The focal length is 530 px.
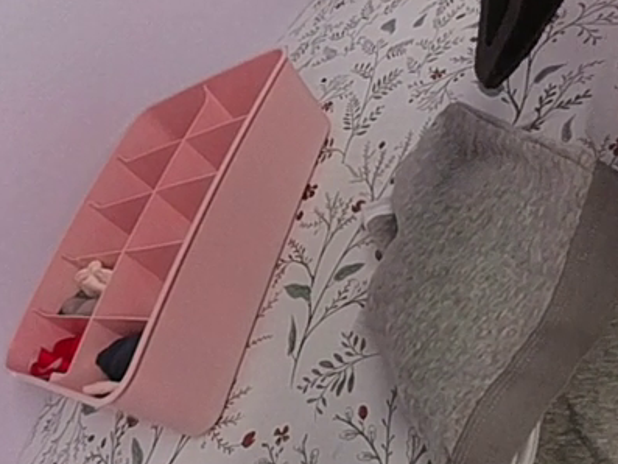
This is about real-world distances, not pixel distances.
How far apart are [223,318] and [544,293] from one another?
0.663 ft

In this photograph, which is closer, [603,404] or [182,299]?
[603,404]

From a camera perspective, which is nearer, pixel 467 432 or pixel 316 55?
pixel 467 432

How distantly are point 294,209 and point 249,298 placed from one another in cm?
8.3

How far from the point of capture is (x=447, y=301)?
23.7cm

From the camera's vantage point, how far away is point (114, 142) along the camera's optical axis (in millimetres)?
548

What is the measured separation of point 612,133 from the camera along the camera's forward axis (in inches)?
10.87

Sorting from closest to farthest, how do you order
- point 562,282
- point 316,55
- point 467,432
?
point 467,432 < point 562,282 < point 316,55

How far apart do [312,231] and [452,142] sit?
13.1cm

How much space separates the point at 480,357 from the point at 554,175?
0.095m

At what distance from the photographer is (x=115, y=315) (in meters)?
0.388

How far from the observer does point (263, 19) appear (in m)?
0.659

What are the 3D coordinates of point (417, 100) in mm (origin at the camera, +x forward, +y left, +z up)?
(406, -85, 105)

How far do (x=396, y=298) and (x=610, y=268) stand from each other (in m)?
0.101

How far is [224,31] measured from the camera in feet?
2.047

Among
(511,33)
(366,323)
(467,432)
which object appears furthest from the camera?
(366,323)

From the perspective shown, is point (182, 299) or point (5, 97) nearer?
point (182, 299)

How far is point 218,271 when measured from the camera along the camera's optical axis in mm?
339

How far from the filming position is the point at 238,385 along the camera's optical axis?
34.3cm

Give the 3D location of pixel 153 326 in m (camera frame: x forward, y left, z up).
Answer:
(0.291, 0.089, -0.052)

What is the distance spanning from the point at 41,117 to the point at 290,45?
0.308 m

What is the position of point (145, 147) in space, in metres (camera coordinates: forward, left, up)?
(0.547, 0.176, 0.090)

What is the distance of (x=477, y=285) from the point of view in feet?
0.783
